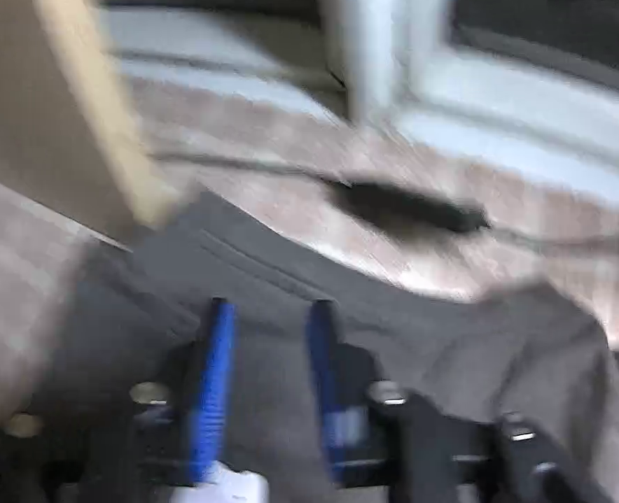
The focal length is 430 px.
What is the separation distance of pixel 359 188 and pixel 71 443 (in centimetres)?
17.6

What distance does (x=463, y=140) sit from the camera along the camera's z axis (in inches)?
8.49

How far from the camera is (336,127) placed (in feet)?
0.742

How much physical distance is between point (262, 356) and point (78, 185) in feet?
0.415

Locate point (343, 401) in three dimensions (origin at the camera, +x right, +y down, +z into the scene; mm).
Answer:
(7, 32, 86)

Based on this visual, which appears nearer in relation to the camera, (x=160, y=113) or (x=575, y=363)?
(x=575, y=363)

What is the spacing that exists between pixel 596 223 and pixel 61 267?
0.963 feet

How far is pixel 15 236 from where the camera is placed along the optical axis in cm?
22.9

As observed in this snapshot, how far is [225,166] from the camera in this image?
0.747 ft

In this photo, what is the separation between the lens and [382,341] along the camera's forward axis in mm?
183

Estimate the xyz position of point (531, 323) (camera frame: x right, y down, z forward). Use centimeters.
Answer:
(10.2, 3.5, 17.7)

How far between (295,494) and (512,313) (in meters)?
0.123

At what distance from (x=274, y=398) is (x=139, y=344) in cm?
6.9

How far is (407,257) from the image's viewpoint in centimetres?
19.7

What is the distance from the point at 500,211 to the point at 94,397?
218 millimetres

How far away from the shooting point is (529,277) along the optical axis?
7.28 inches

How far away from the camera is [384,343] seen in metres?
0.183

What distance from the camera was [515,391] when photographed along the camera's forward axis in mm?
166

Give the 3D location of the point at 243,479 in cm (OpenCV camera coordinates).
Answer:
(-2.6, 9.9, 16.5)
